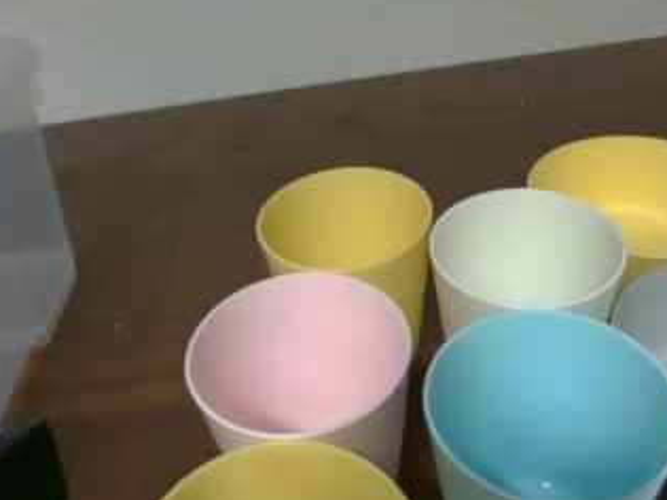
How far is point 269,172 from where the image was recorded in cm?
50.1

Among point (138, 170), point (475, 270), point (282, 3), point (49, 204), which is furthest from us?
point (282, 3)

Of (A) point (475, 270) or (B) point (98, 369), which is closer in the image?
(A) point (475, 270)

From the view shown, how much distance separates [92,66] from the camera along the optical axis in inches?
22.82

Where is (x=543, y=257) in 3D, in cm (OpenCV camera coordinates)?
(9.5, 0.3, 30.4)

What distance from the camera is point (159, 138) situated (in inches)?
22.18

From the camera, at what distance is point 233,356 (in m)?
0.26

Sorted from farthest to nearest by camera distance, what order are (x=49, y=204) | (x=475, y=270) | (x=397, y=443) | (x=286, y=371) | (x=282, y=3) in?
1. (x=282, y=3)
2. (x=49, y=204)
3. (x=475, y=270)
4. (x=286, y=371)
5. (x=397, y=443)

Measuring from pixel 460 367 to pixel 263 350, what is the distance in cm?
8.1

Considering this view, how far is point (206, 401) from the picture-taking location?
0.747ft

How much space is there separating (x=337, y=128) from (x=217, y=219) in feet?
0.46

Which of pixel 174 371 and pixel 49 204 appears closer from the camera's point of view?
pixel 174 371

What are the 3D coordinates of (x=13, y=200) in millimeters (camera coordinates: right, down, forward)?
(-155, -25, 345)

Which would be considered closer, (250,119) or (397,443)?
(397,443)

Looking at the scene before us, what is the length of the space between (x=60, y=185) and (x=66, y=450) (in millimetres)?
254

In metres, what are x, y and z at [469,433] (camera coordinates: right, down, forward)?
(0.050, 0.067, 0.250)

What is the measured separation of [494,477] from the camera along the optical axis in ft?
0.88

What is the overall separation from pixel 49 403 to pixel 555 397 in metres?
0.24

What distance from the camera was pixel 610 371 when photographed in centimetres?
22.7

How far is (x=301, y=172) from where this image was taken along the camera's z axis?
19.55 inches

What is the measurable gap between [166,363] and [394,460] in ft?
0.50

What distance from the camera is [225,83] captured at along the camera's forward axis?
60.4 cm

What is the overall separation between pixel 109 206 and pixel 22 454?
1.351ft
